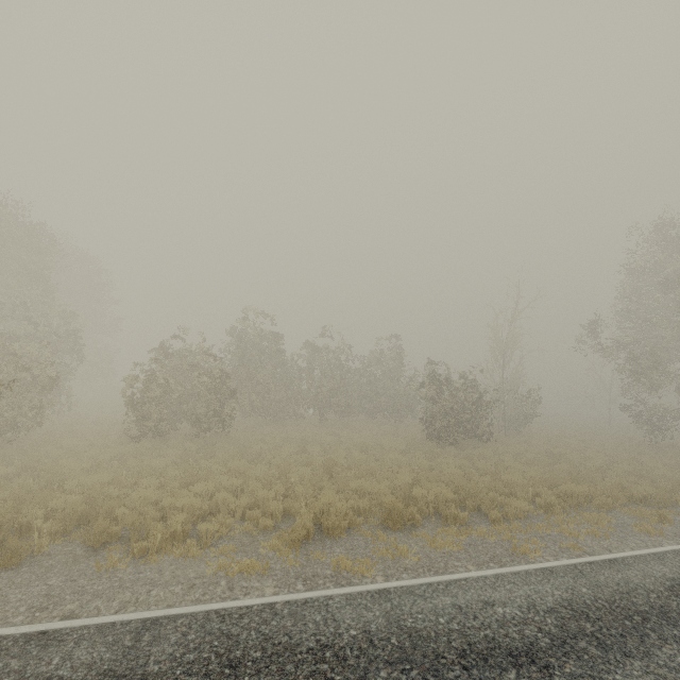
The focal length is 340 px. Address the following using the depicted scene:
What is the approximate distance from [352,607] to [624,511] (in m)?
10.1

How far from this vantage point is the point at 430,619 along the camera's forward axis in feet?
16.2

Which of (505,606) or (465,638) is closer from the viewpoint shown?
(465,638)

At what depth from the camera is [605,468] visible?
1458cm

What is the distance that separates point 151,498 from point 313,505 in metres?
4.12

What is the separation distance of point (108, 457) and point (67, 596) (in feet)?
25.9

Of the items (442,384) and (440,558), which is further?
(442,384)

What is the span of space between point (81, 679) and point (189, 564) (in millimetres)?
2722

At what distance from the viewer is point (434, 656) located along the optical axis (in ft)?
14.0

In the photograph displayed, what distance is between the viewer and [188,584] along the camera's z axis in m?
5.77

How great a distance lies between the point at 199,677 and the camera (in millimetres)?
3795

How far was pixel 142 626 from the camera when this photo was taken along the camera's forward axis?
456cm

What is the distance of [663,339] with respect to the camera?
19.0 m

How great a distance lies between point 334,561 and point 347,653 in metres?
2.47

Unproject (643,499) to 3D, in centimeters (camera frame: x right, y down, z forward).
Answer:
(1029, 542, 1153)

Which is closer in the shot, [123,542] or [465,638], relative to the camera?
[465,638]

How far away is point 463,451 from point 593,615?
520 inches

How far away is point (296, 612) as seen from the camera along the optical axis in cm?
499

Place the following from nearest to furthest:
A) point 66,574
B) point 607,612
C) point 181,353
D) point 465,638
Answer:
1. point 465,638
2. point 607,612
3. point 66,574
4. point 181,353

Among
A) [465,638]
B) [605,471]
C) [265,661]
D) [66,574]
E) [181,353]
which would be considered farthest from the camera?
[181,353]

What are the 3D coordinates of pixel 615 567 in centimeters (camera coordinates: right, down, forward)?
(551, 456, 680)

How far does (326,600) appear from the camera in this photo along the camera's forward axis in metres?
5.30

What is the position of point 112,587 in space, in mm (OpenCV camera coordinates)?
(-3757, 4073, 5605)
